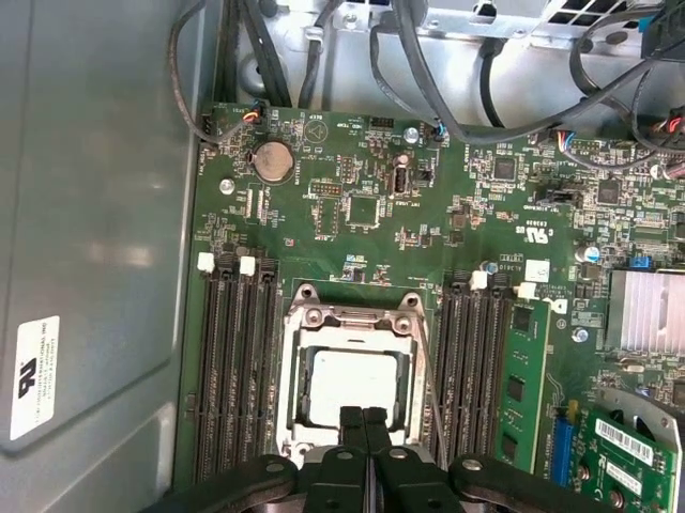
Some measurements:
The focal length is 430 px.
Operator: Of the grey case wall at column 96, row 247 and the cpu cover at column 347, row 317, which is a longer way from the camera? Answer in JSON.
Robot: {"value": "cpu cover"}
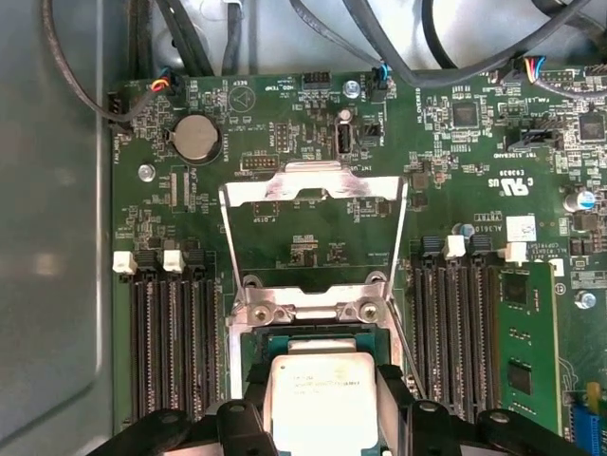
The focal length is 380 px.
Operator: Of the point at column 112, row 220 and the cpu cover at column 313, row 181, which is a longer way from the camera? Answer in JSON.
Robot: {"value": "point at column 112, row 220"}
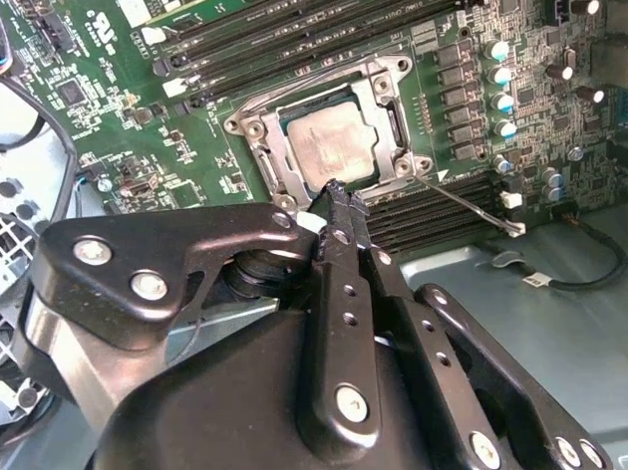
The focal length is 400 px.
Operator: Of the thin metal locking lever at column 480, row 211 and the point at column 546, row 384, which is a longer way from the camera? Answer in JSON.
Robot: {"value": "thin metal locking lever at column 480, row 211"}
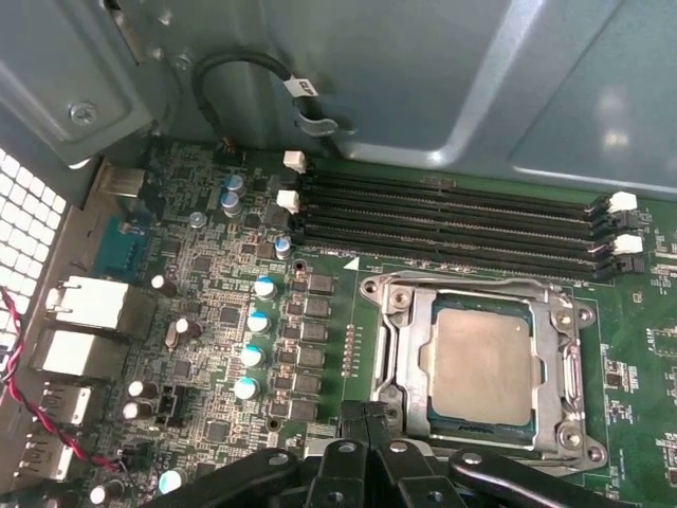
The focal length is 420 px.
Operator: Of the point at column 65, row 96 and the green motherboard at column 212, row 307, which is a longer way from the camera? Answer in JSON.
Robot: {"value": "green motherboard at column 212, row 307"}
